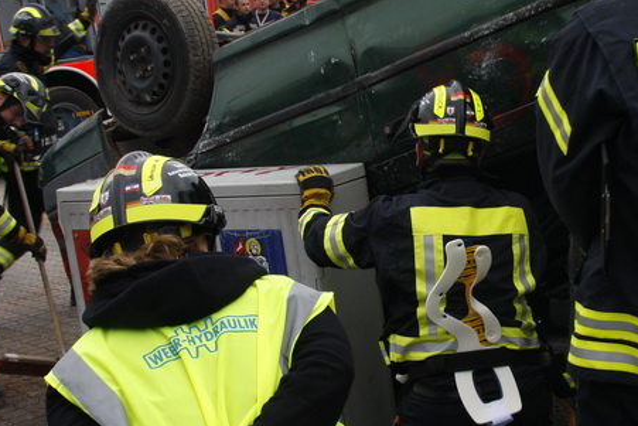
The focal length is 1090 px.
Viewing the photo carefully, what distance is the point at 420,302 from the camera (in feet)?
11.7

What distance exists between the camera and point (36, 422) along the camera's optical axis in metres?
5.52

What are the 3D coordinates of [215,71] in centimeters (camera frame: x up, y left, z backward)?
(62, 45, -486)

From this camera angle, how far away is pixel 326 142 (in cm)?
439

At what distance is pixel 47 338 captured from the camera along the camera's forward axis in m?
7.15

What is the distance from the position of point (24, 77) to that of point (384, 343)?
3387 millimetres

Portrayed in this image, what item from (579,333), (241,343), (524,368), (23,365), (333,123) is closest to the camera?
(241,343)

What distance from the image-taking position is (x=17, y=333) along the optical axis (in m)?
7.37

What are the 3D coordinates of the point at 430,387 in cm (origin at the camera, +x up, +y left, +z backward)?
(-58, -37, -358)

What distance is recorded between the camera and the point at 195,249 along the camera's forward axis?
2.23m

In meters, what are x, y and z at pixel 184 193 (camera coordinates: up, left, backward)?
(0.04, 0.27, -2.21)

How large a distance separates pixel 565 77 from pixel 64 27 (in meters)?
7.54

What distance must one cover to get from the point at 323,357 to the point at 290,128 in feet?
8.48

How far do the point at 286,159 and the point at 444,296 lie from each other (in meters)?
1.22

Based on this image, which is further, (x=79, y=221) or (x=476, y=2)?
(x=79, y=221)

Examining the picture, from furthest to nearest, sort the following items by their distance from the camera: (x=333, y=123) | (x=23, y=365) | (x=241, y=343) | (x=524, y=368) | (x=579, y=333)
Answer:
(x=23, y=365) → (x=333, y=123) → (x=524, y=368) → (x=579, y=333) → (x=241, y=343)

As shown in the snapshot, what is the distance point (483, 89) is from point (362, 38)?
1.92 feet

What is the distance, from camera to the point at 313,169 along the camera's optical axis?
398cm

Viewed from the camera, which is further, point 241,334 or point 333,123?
point 333,123

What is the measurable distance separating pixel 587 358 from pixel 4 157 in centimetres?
466

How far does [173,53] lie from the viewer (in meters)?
4.98

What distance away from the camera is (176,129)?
5061 millimetres

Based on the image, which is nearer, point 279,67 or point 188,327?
point 188,327
